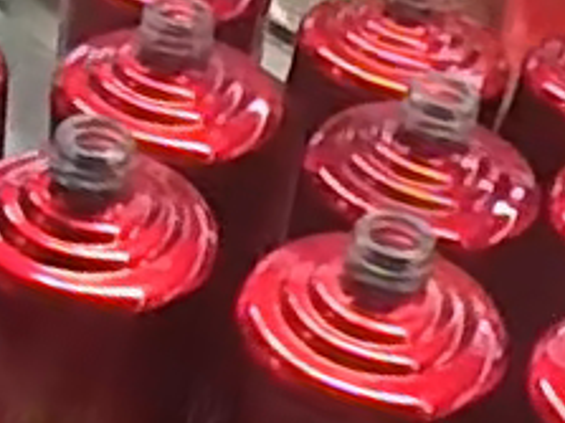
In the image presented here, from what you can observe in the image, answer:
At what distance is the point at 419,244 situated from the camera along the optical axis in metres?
0.442

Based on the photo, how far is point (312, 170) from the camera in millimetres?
518

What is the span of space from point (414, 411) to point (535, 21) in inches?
15.51

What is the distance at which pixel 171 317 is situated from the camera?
472 millimetres

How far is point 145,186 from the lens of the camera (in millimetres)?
470

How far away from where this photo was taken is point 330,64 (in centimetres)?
58.1

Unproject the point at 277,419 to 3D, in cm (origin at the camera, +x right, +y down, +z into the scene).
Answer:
(-0.1, 6.1, 44.2)

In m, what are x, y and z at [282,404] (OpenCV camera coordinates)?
(0.000, 0.057, 0.439)

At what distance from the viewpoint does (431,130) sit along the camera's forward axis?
1.677 feet

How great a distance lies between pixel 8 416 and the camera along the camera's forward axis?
0.469m

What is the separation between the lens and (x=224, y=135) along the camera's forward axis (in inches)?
20.91

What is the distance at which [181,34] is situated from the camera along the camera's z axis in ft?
1.718

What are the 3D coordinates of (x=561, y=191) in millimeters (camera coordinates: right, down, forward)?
(97, -7, 526)

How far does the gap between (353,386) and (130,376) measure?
0.249 ft
